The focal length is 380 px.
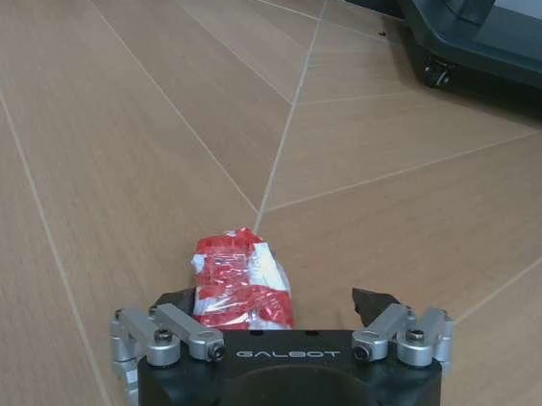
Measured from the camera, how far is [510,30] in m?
0.657

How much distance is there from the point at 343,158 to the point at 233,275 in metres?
0.221

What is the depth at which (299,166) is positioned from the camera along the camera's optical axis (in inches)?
13.77

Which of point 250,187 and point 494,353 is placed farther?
point 250,187

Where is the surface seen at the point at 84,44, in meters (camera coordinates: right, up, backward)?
(-0.211, 0.179, -0.417)

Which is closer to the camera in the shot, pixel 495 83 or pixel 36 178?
pixel 36 178

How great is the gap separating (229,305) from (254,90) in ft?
1.042

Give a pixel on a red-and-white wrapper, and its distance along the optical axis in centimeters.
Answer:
(239, 288), 18.9 centimeters

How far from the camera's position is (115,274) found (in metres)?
0.217

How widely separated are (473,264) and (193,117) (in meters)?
0.280

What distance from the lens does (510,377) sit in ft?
0.784

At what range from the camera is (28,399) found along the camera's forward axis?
16.0 cm

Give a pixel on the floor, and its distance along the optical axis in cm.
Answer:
[127, 151], 30.2 cm

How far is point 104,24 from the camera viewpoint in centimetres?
47.0

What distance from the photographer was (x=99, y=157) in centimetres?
28.7

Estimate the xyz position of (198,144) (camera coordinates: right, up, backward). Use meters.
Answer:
(-0.065, 0.052, -0.334)

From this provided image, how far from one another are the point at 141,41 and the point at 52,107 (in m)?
0.187

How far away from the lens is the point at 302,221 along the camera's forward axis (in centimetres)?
29.6

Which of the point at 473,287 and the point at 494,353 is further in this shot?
the point at 473,287
